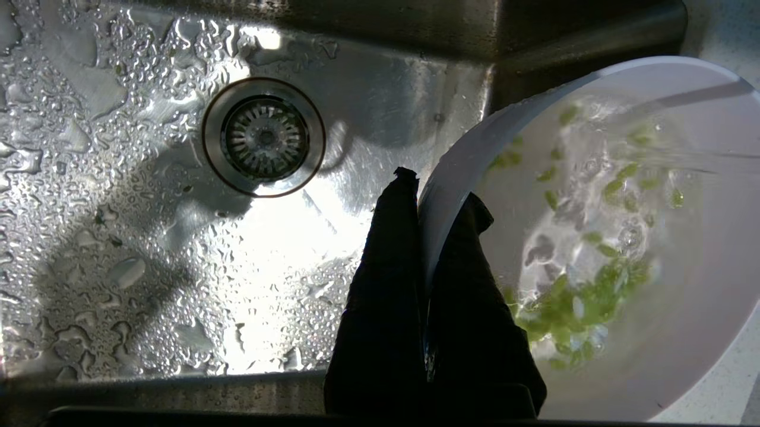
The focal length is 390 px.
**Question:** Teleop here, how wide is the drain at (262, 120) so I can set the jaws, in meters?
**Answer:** 0.119

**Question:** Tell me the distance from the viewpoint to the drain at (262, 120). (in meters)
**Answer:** 0.390

